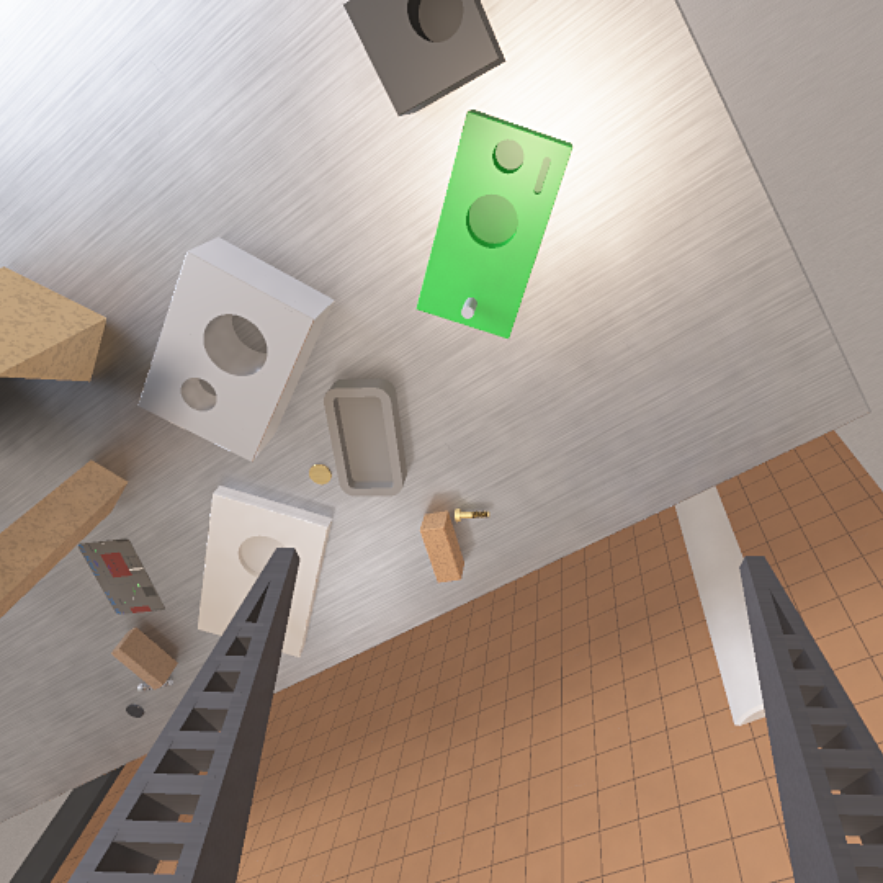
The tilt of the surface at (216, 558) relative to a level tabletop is 0 degrees.
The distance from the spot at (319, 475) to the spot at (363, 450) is 51 mm.
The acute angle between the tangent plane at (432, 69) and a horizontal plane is 0 degrees.
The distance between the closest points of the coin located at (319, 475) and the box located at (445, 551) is 85 mm.
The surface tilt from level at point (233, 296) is 0 degrees.
